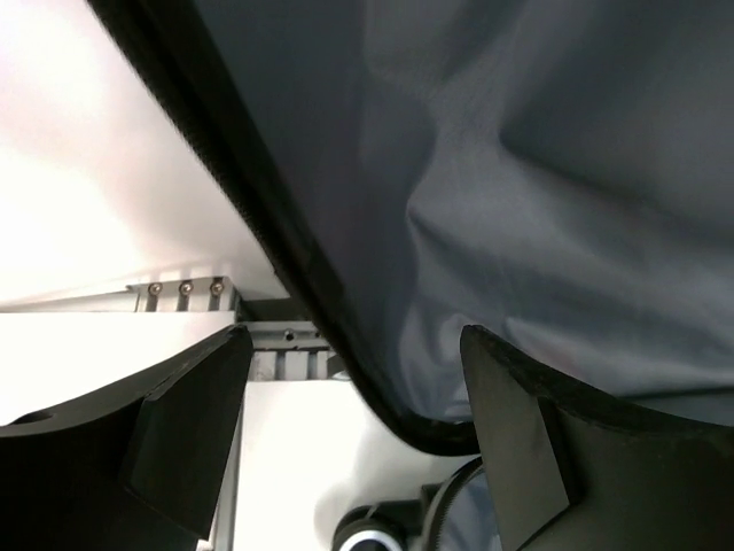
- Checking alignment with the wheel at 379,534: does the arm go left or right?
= right
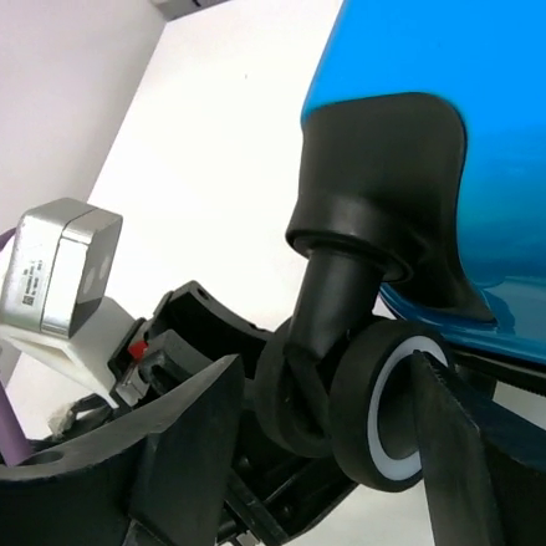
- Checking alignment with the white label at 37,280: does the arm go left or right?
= left
